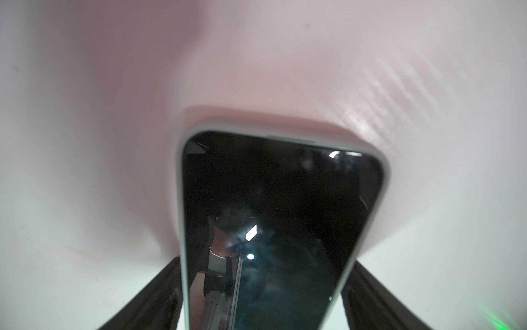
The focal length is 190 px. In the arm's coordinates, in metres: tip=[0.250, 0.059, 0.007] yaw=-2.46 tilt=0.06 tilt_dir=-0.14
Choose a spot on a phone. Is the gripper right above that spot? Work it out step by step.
Phone: at (266, 265)
Where the gripper would land: (261, 268)
Gap right in the image ≈ 0.003 m
Gap up in the image ≈ 0.015 m
Image right, in the arm's axes = (cos(yaw), sin(yaw)) = (cos(-2.46), sin(-2.46)) = (-0.777, -0.630)
Image up, in the arm's axes = (-sin(yaw), cos(yaw)) = (0.630, -0.777)
Move = gap right × image right + gap up × image up = 0.003 × (-0.777, -0.630) + 0.015 × (0.630, -0.777) = (0.007, -0.014) m
Goal = tip + move = (0.250, 0.059) + (0.007, -0.014) = (0.257, 0.045) m
Distance to move = √(0.007² + (-0.014)²) = 0.016 m
Lined up (within 0.02 m)? 0.016 < 0.02, so yes
